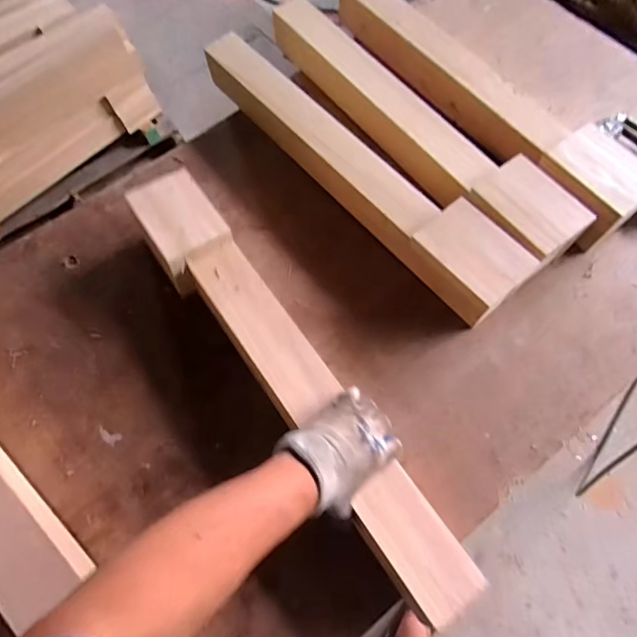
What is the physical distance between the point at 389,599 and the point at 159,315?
0.542 meters

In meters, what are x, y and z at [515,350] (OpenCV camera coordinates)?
(0.310, 0.050, 0.704)

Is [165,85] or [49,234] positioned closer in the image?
[49,234]

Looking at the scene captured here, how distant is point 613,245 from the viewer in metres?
0.776

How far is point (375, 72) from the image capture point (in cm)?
85.4

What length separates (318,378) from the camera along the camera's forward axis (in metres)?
0.616

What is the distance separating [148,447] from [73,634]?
1.427 feet

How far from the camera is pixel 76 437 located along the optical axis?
0.682m

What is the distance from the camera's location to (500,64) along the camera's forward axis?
1000mm

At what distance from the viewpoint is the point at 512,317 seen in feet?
2.372

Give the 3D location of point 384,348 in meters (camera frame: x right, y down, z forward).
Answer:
(0.105, 0.048, 0.715)

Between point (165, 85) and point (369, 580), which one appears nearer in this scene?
point (369, 580)

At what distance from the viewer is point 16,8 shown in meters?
1.921

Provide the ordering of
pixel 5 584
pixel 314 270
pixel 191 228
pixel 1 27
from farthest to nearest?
1. pixel 1 27
2. pixel 314 270
3. pixel 191 228
4. pixel 5 584

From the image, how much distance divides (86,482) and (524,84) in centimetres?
115.7

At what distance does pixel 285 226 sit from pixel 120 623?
26.06 inches

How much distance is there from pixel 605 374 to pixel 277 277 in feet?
1.774

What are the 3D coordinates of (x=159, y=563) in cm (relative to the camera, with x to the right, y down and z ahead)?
(-10.8, 16.7, 30.6)

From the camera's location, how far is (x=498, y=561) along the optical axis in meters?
1.333

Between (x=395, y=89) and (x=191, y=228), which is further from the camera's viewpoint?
(x=395, y=89)

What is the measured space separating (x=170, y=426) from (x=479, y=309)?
1.613ft

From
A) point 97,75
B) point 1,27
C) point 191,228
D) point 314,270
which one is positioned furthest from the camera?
point 1,27

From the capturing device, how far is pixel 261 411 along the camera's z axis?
2.253 ft
